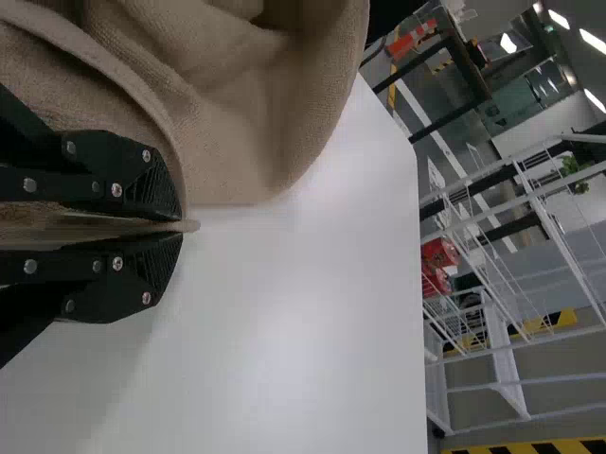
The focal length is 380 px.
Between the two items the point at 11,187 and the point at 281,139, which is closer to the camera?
the point at 11,187

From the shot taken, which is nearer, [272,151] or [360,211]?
[272,151]

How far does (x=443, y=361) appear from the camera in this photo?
1727mm

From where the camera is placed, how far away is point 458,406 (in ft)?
6.420

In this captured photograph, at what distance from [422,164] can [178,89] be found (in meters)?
4.108

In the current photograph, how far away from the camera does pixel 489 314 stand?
1.835 m

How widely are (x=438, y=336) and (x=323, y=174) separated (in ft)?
6.777

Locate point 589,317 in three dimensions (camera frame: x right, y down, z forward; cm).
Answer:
(140.7, 46.4, 184.3)

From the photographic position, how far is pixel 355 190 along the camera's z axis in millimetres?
451

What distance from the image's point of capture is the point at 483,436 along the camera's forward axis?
5.813 ft

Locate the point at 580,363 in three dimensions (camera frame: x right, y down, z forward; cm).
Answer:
(128.2, 65.4, 173.1)

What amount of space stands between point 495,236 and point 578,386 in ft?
2.518

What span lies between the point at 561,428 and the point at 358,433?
1.844 meters

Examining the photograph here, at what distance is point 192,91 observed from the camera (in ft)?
0.837

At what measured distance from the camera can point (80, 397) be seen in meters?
0.156

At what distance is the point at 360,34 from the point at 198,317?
236mm

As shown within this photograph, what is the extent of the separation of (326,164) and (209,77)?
0.185 meters

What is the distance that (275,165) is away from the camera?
12.31 inches

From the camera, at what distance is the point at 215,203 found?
0.854 feet

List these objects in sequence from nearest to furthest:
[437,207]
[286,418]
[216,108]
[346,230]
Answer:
[286,418], [216,108], [346,230], [437,207]

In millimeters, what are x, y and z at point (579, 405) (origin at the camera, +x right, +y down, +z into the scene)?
(1182, 786, 1604)

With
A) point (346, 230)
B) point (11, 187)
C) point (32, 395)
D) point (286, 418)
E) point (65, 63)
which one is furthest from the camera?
point (346, 230)

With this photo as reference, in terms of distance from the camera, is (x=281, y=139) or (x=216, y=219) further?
(x=281, y=139)
